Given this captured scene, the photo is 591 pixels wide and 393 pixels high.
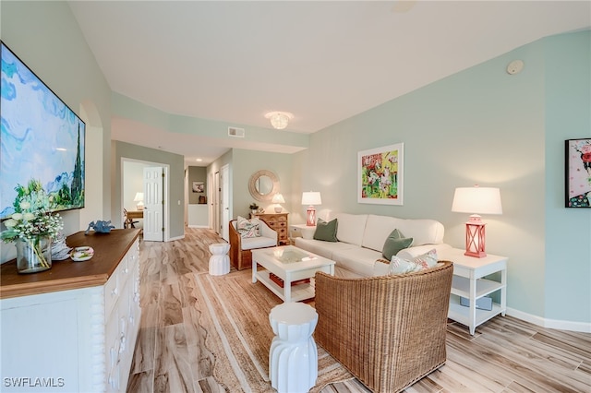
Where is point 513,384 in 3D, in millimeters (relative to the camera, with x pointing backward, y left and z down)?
(-1595, -1462, 1258)

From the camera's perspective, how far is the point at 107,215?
3.04m

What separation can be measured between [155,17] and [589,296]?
443 centimetres

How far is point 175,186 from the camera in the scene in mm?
6547

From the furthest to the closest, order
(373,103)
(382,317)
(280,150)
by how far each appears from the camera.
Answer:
1. (280,150)
2. (373,103)
3. (382,317)

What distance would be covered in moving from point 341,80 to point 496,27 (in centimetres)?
149

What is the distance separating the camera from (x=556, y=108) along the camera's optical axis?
2.22m

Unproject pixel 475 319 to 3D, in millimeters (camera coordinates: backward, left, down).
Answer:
(-2166, -1633, 1121)

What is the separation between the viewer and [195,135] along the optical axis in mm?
4359

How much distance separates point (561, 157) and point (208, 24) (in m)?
3.39

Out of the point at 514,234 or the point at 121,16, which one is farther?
the point at 514,234

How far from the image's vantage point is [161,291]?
3100mm

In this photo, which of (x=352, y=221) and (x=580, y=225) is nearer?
(x=580, y=225)

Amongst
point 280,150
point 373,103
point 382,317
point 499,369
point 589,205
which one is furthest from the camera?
point 280,150

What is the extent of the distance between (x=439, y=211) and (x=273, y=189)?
3.85 meters

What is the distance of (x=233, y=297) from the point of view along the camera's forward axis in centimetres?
292

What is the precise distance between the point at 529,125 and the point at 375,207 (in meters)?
2.08

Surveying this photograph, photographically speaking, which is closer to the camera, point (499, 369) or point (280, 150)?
point (499, 369)

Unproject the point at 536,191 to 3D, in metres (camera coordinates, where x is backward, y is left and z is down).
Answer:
(-2.29, -2.32, -0.05)

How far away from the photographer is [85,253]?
4.02ft

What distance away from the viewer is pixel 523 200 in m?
2.37

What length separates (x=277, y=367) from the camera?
1499mm

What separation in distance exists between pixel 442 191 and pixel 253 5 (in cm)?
285
